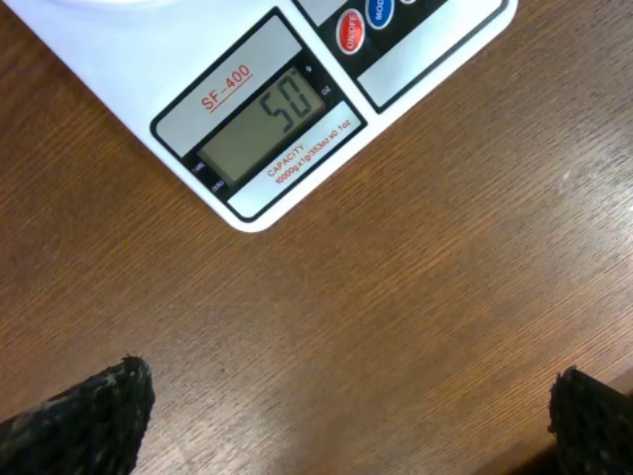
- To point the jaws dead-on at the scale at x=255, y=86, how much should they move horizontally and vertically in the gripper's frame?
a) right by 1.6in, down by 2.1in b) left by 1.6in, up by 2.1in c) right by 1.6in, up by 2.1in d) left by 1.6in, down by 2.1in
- b) left by 1.6in, up by 2.1in
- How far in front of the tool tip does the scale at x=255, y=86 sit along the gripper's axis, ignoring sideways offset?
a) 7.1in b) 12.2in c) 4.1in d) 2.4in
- c) 4.1in
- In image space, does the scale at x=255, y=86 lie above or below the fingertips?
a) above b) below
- a) above
